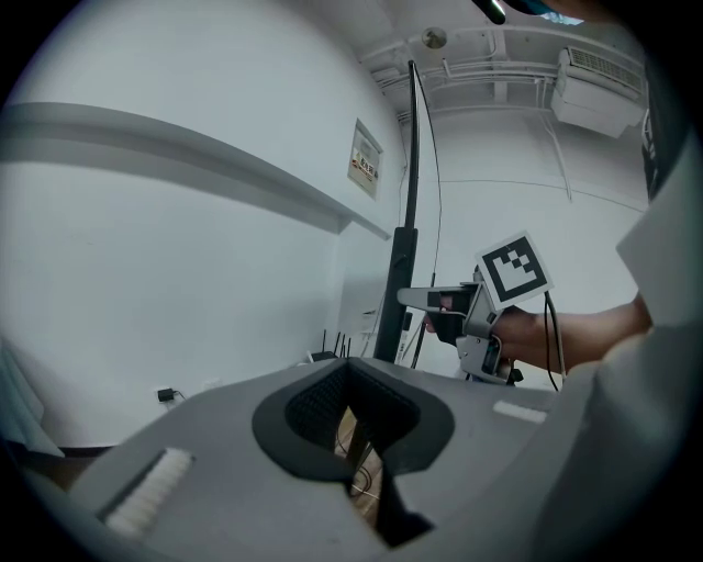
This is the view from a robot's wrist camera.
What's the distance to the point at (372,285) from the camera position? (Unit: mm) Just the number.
1553

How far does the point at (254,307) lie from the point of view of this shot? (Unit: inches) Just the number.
29.9

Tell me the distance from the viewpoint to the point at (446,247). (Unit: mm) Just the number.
1453

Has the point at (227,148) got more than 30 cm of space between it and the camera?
Yes

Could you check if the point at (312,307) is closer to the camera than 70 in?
Yes

